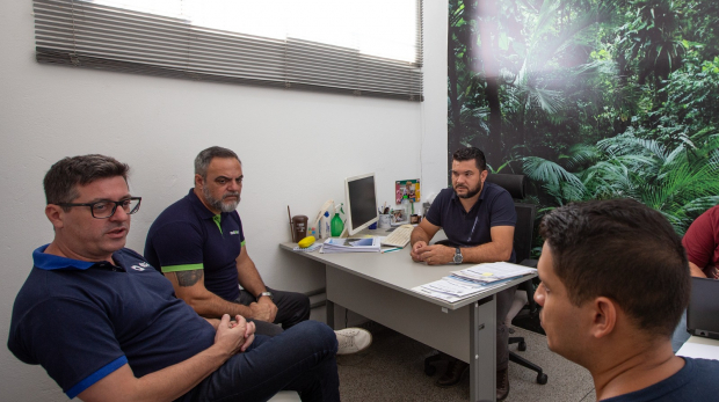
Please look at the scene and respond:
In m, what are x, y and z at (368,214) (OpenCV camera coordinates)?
(0.06, 0.10, 3.01)

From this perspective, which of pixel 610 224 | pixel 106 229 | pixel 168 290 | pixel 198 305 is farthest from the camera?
pixel 198 305

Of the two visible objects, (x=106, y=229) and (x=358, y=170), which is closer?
(x=106, y=229)

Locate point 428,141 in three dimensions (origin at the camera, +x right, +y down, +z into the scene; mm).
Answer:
(634, -544, 3725)

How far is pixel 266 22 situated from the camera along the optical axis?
2682mm

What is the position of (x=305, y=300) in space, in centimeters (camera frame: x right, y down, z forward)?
(-34, 63, 256)

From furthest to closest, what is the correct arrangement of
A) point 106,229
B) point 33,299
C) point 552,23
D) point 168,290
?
point 552,23 > point 168,290 > point 106,229 > point 33,299

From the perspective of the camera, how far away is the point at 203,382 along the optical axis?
54.7 inches

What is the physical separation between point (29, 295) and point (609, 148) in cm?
331

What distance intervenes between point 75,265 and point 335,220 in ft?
6.06

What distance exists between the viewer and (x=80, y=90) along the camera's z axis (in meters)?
2.07

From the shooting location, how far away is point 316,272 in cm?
304

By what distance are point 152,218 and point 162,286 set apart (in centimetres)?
88

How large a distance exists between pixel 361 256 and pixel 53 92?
183 cm

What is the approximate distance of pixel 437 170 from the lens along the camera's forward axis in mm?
3830

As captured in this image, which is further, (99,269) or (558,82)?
(558,82)

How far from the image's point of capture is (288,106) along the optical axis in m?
2.81

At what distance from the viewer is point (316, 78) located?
2928mm

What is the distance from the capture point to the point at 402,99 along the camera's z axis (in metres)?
3.51

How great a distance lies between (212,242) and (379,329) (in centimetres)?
165

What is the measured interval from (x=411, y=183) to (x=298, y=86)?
1.32 m

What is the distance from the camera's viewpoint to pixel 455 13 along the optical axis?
12.0ft

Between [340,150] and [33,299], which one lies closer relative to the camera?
[33,299]
